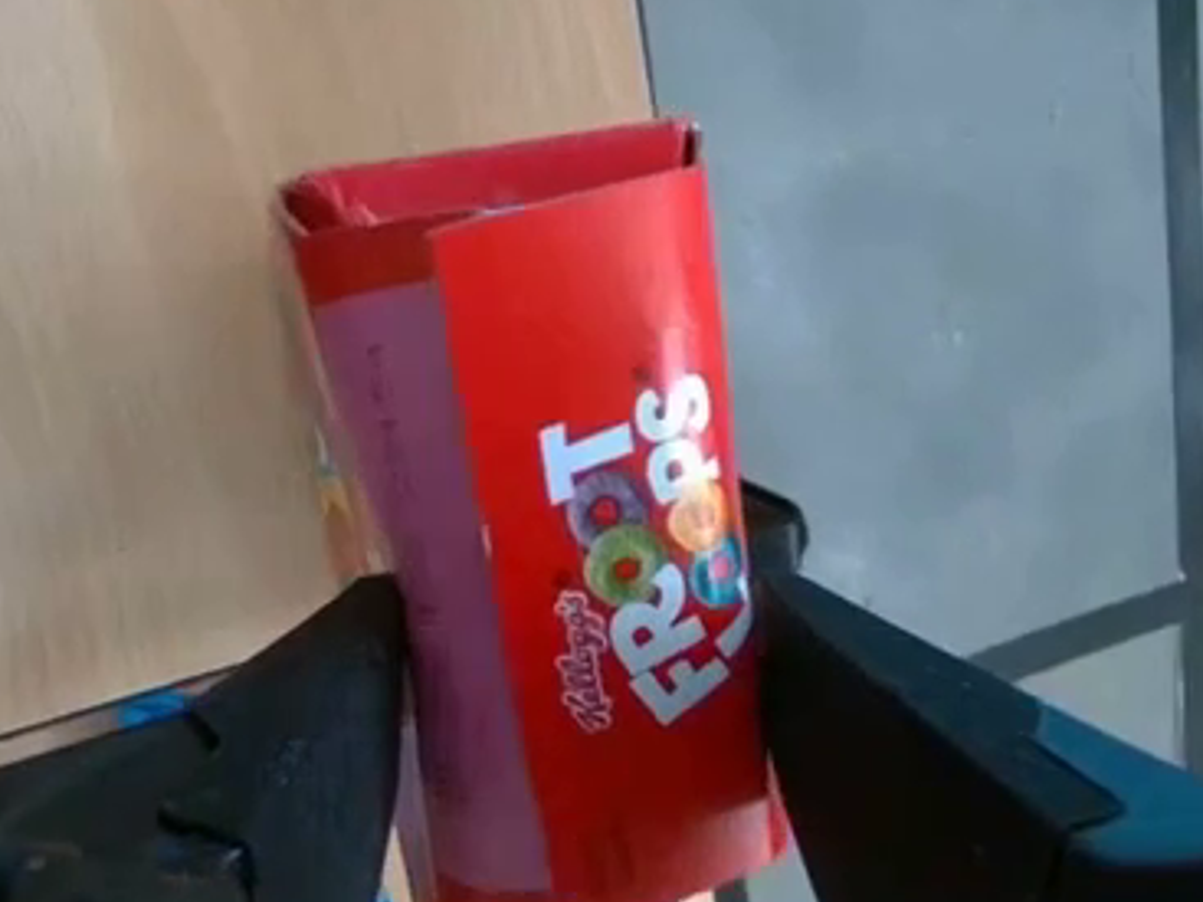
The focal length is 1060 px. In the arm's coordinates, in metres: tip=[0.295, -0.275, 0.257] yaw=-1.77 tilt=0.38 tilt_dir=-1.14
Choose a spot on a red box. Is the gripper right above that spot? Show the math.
Red box: pixel (571, 565)
Spot straight below the gripper: (594, 613)
Error right in the image ≈ -0.009 m
Error up in the image ≈ 0.009 m
Image right, in the arm's axes = (cos(yaw), sin(yaw)) = (cos(-1.77), sin(-1.77)) = (-0.198, -0.980)
Image up, in the arm's axes = (-sin(yaw), cos(yaw)) = (0.980, -0.198)
Move = error right × image right + error up × image up = -0.009 × (-0.198, -0.980) + 0.009 × (0.980, -0.198) = (0.011, 0.007) m
Goal = tip + move = (0.295, -0.275) + (0.011, 0.007) = (0.306, -0.268) m
Length of the move = √(0.011² + 0.007²) = 0.013 m
Lined up (within 0.02 m)? 0.013 < 0.02, so yes
